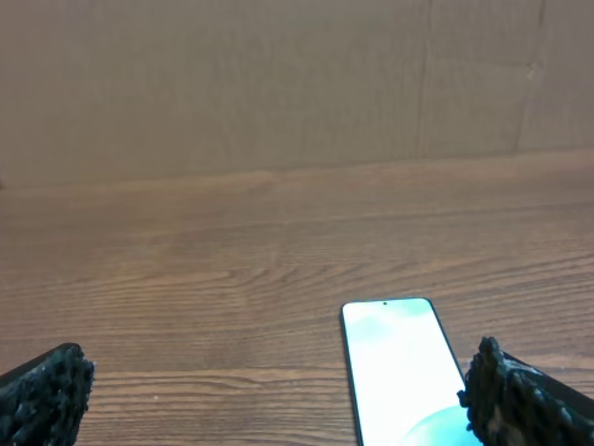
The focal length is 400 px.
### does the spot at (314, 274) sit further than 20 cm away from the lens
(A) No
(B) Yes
(B)

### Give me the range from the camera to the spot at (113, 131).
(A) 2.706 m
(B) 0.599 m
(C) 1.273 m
(B)

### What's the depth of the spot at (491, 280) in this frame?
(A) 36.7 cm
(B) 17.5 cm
(A)

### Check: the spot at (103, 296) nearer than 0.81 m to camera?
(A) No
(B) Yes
(B)

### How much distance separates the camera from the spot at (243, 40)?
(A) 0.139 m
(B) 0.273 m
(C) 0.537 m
(C)

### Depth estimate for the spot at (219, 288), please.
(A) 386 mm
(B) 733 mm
(A)

